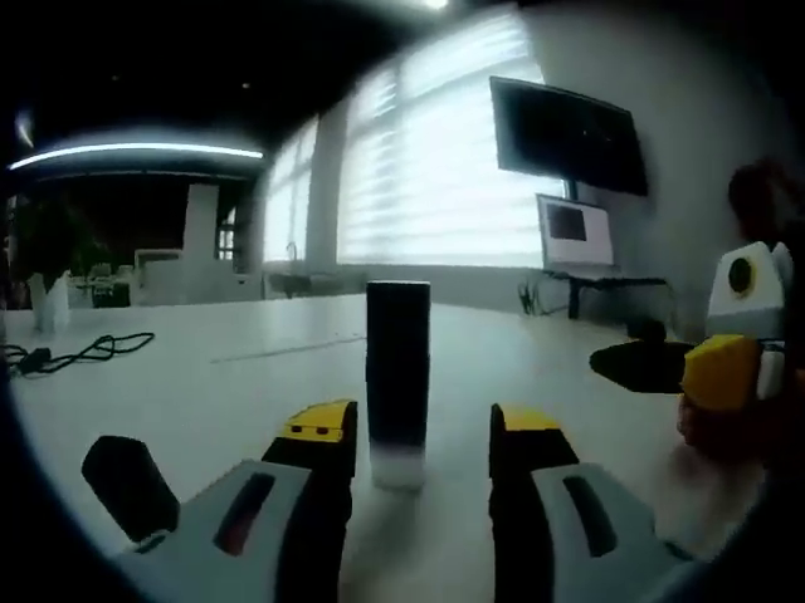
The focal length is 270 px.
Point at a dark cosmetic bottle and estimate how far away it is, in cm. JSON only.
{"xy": [398, 377], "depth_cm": 11.9}
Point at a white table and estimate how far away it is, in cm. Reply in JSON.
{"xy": [227, 377], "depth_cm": 25.1}
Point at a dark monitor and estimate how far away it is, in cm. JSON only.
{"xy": [566, 132], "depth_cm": 66.9}
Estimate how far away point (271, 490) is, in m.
0.048
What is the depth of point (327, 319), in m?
0.617
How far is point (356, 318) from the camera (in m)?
0.640
